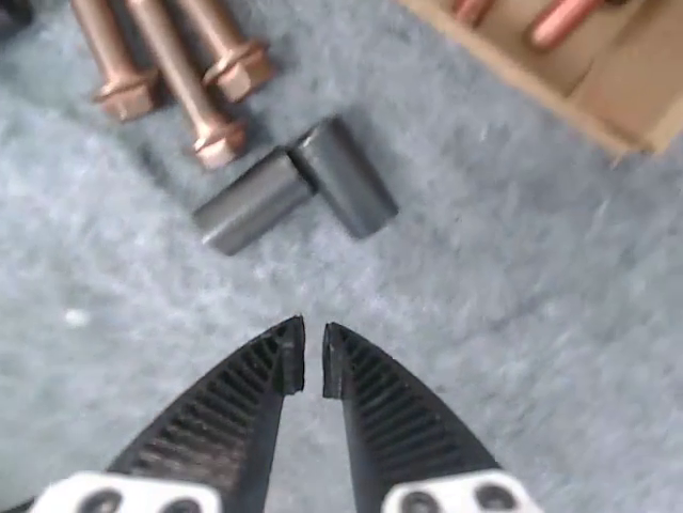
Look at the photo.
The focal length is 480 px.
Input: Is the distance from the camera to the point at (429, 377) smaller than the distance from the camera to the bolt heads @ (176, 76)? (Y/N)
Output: N.
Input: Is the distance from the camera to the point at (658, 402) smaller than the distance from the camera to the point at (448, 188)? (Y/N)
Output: N.
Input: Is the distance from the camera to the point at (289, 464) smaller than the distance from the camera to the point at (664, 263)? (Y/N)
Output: N.
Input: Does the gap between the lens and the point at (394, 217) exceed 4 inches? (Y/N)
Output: Y.
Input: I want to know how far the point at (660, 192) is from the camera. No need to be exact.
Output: 6 inches or so.
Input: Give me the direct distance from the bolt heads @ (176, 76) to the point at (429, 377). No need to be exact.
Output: It's about 5 inches.
